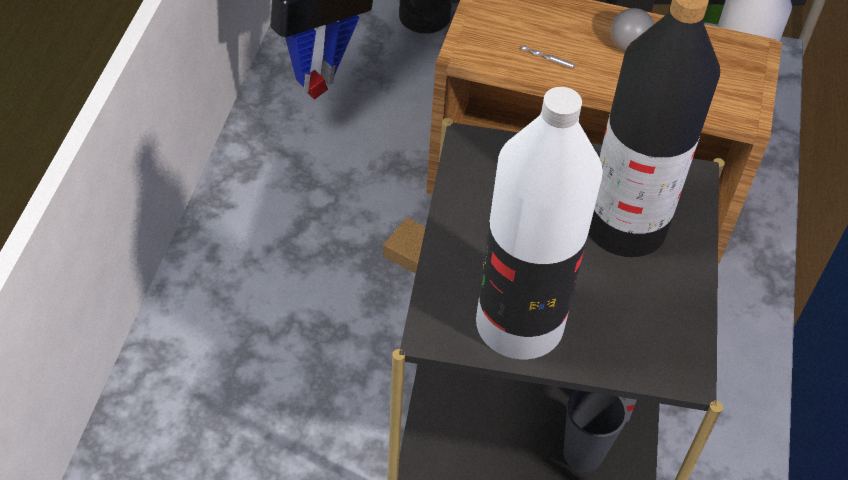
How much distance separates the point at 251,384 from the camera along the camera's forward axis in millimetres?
1469

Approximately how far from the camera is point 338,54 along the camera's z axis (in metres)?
1.586

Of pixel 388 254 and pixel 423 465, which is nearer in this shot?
pixel 423 465

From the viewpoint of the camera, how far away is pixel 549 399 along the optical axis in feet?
4.793

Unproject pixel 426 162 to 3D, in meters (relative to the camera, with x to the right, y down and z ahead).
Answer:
(0.004, -0.113, 1.710)

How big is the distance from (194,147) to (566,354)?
0.704 metres

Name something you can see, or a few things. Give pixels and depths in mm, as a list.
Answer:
- cup (593, 420): 1399 mm
- ball (629, 27): 1459 mm

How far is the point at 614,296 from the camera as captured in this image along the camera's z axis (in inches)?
46.80

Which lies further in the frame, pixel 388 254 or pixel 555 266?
pixel 388 254

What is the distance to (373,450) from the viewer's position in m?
1.420

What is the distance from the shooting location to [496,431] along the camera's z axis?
4.692ft

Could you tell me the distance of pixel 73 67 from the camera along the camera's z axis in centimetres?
309.0

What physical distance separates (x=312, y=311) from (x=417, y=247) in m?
0.166

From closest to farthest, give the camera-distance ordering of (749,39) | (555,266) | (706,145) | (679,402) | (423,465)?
1. (555,266)
2. (679,402)
3. (423,465)
4. (749,39)
5. (706,145)

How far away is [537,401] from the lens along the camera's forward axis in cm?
145.8

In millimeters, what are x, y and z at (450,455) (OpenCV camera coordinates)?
(32, 259, 1407)

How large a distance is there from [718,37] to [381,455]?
27.20 inches

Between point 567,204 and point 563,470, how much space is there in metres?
0.543
